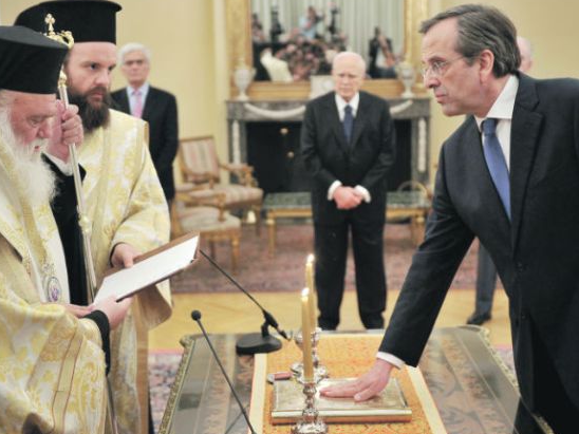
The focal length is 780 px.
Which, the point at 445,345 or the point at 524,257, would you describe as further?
the point at 445,345

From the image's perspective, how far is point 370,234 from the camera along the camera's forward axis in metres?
5.10

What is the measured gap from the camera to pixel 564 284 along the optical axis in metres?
2.10

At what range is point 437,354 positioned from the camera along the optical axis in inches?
114

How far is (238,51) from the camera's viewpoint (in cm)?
999

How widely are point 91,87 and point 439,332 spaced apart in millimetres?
1701

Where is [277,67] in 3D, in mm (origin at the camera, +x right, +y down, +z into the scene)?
(-159, -1953, 10145)

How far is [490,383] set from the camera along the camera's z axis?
2.59 metres

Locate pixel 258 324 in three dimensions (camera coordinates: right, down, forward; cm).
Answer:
(-23, 81, 584)

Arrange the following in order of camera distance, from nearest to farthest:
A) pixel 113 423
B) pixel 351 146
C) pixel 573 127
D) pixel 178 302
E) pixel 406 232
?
pixel 573 127
pixel 113 423
pixel 351 146
pixel 178 302
pixel 406 232

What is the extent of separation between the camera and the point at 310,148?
17.1 feet

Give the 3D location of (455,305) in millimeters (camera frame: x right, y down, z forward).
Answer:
(1337, 714, 6301)

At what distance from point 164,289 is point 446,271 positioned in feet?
4.27

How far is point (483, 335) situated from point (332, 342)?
2.08 feet

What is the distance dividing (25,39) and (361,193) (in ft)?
10.2

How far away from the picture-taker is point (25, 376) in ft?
5.62

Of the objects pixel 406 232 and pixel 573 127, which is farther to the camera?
pixel 406 232

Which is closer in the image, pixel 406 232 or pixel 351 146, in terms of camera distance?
pixel 351 146

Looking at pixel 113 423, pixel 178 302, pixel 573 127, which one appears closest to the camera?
pixel 573 127

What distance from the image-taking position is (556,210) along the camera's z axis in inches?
81.8

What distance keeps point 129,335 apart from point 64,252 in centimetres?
46

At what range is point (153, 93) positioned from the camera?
6469 millimetres

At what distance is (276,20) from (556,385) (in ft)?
27.8
